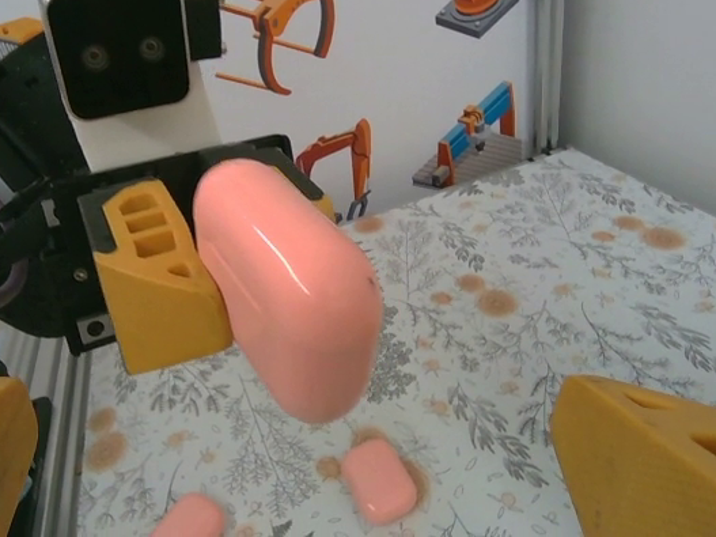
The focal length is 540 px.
Measured at the fingertips, my distance to the case is 0.021m.
